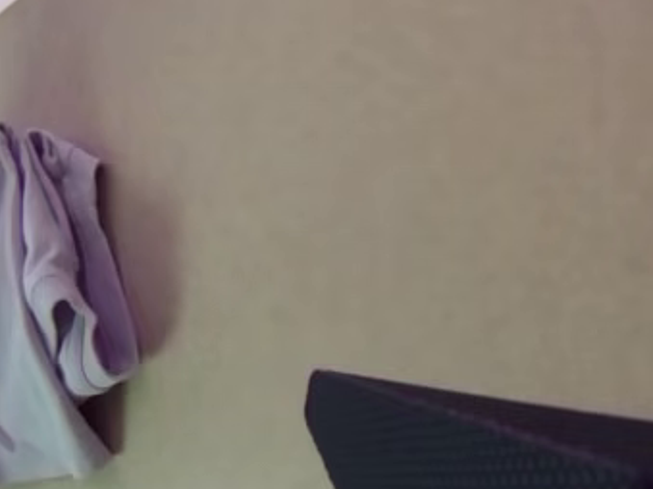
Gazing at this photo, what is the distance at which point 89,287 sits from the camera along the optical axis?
13.19 inches

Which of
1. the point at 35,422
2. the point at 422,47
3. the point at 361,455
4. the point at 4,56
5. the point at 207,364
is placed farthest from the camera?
the point at 4,56

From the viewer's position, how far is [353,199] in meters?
0.275

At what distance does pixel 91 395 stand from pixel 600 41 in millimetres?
309

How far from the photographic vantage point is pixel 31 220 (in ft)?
1.074

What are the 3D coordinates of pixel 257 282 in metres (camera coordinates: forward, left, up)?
(0.298, 0.031, -0.017)

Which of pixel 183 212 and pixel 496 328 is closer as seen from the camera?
pixel 496 328

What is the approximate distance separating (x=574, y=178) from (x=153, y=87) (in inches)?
8.62

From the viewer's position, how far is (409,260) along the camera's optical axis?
0.859 feet

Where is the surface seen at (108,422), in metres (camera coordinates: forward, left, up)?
(0.342, 0.116, -0.100)

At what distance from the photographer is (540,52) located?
0.774ft

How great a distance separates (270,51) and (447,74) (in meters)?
0.089

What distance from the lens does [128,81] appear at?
1.130 ft

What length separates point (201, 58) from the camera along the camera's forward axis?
1.044ft

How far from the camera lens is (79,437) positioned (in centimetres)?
32.9

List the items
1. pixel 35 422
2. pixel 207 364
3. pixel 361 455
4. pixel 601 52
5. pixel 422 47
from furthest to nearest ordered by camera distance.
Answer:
pixel 35 422, pixel 207 364, pixel 422 47, pixel 601 52, pixel 361 455

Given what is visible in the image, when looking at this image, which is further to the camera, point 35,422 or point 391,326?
point 35,422

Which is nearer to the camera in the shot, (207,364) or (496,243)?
(496,243)

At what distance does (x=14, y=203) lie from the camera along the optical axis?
1.126 ft

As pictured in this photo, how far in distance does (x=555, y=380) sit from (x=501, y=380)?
0.070ft

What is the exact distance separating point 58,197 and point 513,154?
0.239 metres

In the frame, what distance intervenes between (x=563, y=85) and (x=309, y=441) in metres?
0.177

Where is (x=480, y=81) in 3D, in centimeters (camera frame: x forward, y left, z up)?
(24.8, -6.2, 6.0)
